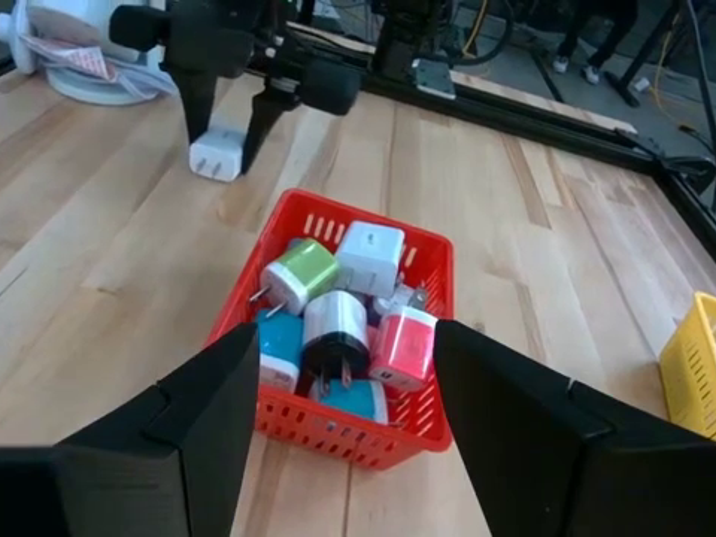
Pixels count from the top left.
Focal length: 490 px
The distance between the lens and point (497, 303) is 38.2 centimetres.
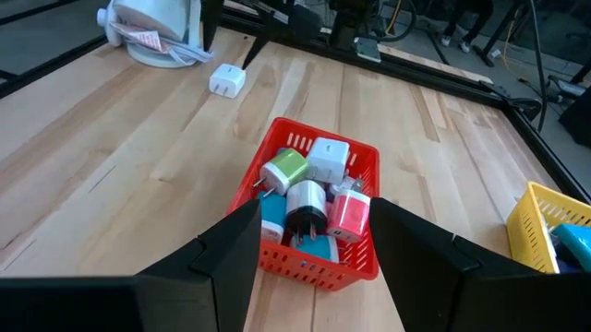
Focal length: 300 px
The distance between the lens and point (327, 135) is 30.3 centimetres.
